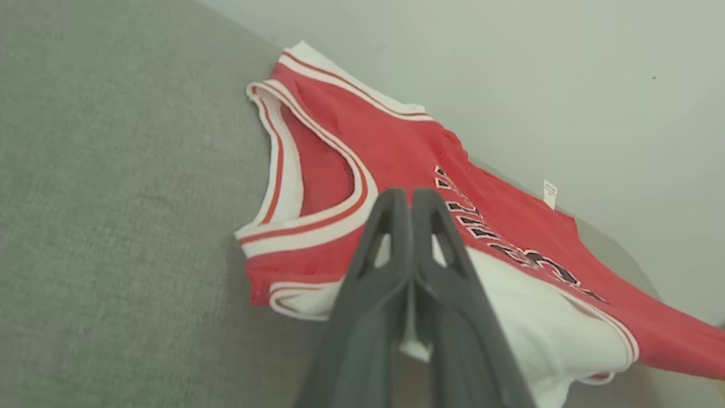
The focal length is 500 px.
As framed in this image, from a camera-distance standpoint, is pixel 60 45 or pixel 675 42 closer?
pixel 60 45

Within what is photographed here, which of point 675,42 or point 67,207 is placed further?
point 675,42

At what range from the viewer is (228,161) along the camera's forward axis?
0.311 meters

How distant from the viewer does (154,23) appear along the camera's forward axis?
38.0 centimetres

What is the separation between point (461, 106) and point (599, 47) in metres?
0.221

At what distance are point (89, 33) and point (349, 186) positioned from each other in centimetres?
19.9

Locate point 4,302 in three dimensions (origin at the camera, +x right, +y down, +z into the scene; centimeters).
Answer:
(-13.6, 3.7, 18.9)

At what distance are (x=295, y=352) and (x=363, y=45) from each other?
50.2cm

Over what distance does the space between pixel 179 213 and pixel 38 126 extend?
0.080m

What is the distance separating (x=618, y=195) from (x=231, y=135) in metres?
0.807

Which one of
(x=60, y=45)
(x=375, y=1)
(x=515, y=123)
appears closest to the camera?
(x=60, y=45)

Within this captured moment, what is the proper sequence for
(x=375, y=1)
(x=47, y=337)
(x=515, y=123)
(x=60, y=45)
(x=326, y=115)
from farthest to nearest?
(x=515, y=123) → (x=375, y=1) → (x=326, y=115) → (x=60, y=45) → (x=47, y=337)

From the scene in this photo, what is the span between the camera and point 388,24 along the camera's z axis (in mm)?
638

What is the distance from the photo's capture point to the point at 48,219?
0.219 m

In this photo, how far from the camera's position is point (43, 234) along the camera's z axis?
0.213m

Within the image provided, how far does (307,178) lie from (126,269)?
0.465 feet

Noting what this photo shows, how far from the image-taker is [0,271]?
0.640ft

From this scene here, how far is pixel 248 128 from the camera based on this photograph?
0.351m

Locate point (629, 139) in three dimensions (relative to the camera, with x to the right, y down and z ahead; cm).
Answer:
(46.1, -11.3, 81.2)

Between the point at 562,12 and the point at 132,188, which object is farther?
the point at 562,12

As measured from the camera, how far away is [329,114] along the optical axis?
40.6cm

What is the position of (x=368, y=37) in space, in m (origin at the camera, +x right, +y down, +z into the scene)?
(0.007, -0.223, 0.647)

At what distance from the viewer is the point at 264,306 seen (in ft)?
0.810
